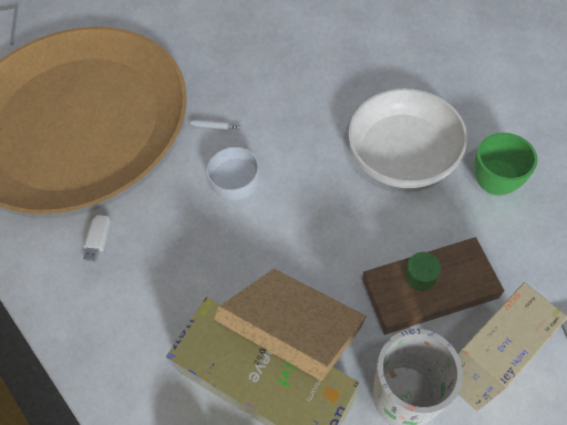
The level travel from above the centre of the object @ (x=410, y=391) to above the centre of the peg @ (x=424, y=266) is 10 centimetres.
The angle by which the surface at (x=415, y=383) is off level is 0 degrees.
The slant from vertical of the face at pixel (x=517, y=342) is 90 degrees.
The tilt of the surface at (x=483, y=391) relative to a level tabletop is 90 degrees.
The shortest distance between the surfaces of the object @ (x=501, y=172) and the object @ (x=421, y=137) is 1 centimetre.
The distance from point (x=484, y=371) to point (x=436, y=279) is 10 centimetres.
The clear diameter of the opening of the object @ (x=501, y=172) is 5 centimetres.
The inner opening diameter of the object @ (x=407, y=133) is 11 centimetres.
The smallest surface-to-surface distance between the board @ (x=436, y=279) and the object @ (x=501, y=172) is 5 centimetres.
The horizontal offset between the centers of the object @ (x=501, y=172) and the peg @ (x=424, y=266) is 14 centimetres.
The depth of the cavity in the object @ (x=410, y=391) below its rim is 8 centimetres.
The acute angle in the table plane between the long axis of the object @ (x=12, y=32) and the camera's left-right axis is 82 degrees.
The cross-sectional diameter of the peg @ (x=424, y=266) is 3 centimetres.
